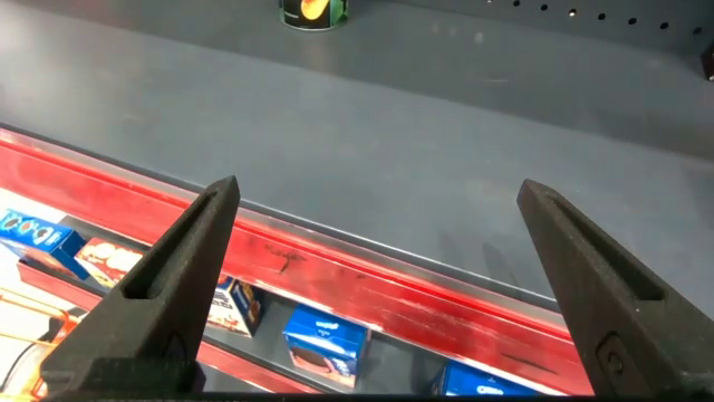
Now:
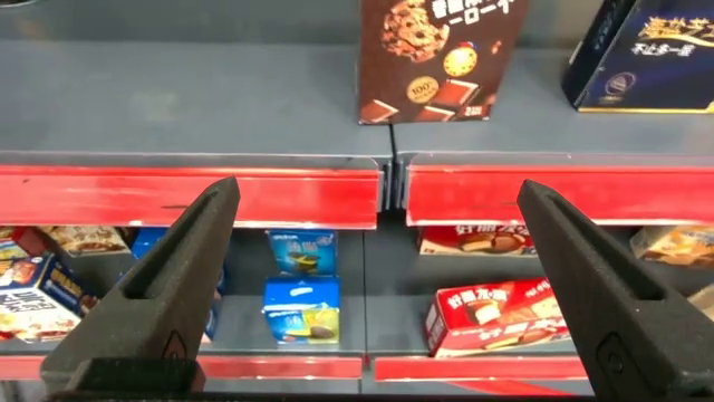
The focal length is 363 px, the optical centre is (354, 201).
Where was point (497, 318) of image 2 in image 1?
out of view
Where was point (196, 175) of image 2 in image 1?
hidden
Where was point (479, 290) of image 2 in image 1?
out of view
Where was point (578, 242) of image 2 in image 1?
on the gripper
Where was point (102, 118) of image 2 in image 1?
[485, 233]
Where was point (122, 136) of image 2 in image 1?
[518, 271]
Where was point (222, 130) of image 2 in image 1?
hidden
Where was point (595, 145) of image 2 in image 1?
out of view
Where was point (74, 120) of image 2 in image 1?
[454, 226]
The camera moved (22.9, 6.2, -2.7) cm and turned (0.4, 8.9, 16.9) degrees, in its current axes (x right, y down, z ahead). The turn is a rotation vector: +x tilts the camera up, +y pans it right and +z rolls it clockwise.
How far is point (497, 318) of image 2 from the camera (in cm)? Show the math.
Same point in image 1: out of view, so can't triangulate
Depth by eye ≈ 50.7 cm
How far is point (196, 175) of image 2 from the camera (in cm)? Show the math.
Same point in image 1: hidden, so can't triangulate
Depth by eye ≈ 23.5 cm
